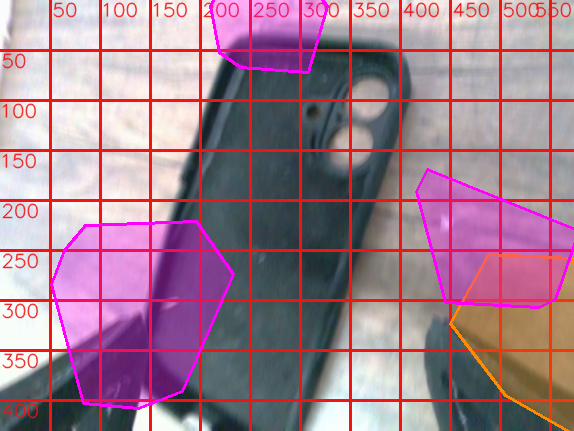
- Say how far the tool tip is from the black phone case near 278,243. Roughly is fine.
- 0.04 metres.
